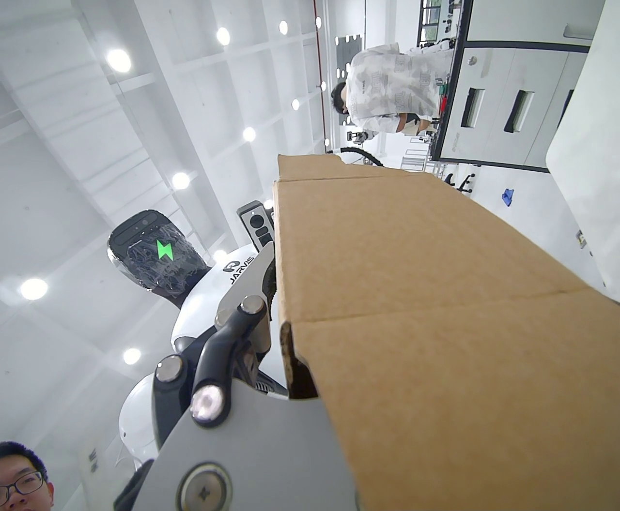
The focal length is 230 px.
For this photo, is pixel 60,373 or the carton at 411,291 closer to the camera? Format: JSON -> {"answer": "carton at 411,291"}
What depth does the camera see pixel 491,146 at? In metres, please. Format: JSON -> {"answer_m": 0.770}
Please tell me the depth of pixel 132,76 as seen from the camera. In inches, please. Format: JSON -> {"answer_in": 142.5}
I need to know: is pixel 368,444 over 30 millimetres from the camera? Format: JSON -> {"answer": true}
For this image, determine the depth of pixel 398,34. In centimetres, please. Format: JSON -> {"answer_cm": 549.9}
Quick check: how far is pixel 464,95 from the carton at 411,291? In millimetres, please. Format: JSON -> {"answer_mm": 964}
